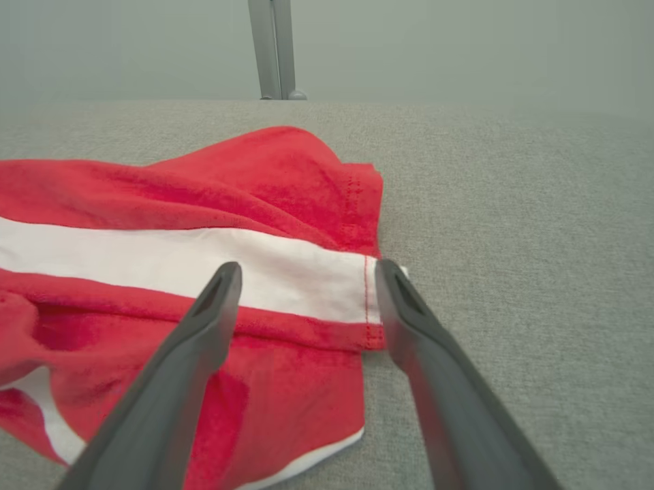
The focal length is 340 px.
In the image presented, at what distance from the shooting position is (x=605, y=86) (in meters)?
0.614

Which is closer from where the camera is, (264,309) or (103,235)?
(264,309)

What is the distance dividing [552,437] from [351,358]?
3.48 inches

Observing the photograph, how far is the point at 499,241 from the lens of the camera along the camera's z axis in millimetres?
215

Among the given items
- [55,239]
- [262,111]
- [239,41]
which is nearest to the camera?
[55,239]

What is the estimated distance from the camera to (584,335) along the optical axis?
17.5 cm

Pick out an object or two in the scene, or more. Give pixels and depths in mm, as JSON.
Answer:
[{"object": "garment", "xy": [241, 184], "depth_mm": 188}]

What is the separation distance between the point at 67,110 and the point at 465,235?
0.430 m

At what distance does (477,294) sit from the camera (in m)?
0.189

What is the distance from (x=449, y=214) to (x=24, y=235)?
0.252m

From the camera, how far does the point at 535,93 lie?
2.090ft

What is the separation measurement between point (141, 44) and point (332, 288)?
72.4 cm

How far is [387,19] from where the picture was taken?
0.574 meters

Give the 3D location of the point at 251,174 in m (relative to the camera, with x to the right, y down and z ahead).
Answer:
(-0.044, -0.041, 0.191)

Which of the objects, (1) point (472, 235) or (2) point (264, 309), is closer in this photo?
(2) point (264, 309)

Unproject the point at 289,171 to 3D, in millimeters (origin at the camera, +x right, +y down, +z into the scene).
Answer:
(-21, -42, 191)

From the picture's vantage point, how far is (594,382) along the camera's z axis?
0.160 m

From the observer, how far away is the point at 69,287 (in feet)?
0.473
